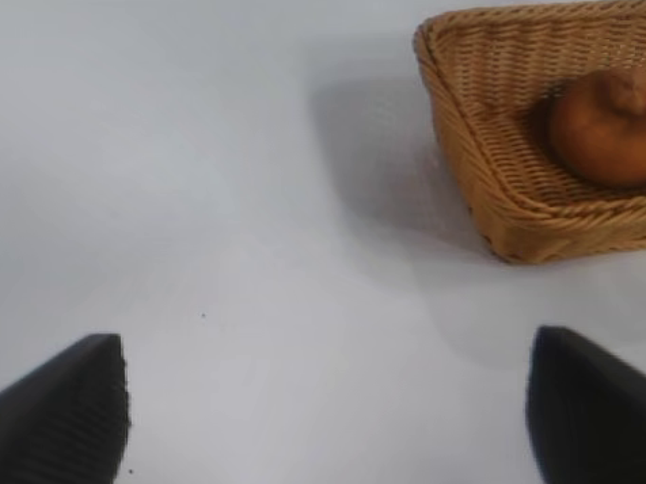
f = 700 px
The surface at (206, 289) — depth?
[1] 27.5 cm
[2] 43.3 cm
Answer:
2
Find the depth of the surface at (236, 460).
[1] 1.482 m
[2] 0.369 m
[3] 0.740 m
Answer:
2
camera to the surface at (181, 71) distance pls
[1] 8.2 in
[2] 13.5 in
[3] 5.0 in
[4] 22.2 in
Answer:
4
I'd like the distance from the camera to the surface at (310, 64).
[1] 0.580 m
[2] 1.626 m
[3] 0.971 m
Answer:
1
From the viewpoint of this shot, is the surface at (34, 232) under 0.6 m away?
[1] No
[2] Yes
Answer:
2
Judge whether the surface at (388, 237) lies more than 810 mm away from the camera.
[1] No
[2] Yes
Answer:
1
